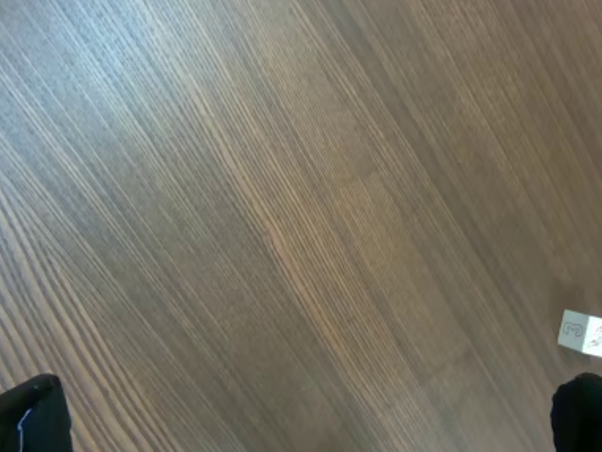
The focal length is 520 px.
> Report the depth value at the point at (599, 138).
17.2 inches
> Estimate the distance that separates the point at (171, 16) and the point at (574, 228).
14.2 inches
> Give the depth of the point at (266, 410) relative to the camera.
14.3 inches
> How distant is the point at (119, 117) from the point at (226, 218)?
3.7 inches
